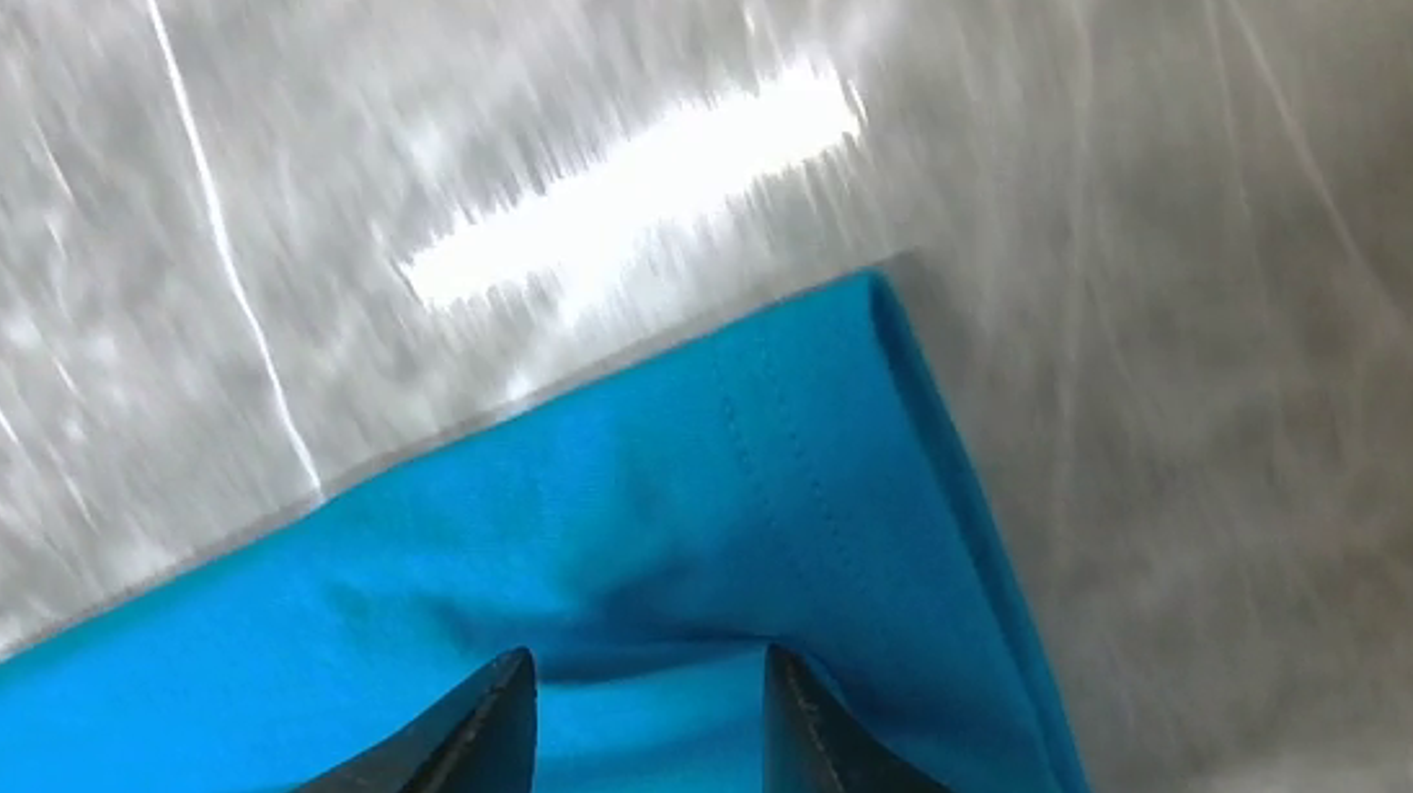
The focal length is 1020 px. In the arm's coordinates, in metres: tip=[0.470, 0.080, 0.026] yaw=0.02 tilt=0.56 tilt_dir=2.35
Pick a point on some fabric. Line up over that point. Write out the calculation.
Fabric: at (768, 484)
Going straight down, the gripper lands at: (669, 646)
Offset right in the picture ≈ 0.015 m
Offset up in the picture ≈ 0.030 m
Picture right, in the arm's axes = (cos(yaw), sin(yaw)) = (cos(0.02), sin(0.02)) = (1.000, 0.020)
Picture up, in the arm's axes = (-sin(yaw), cos(yaw)) = (-0.020, 1.000)
Move = offset right * picture right + offset up * picture up = 0.015 * (1.000, 0.020) + 0.030 * (-0.020, 1.000) = (0.014, 0.030) m
Goal = tip + move = (0.470, 0.080) + (0.014, 0.030) = (0.484, 0.110) m
Distance to move = sqrt(0.014^2 + 0.030^2) = 0.033 m
Lined up before the move (within 0.02 m)? 0.033 >= 0.02, so no
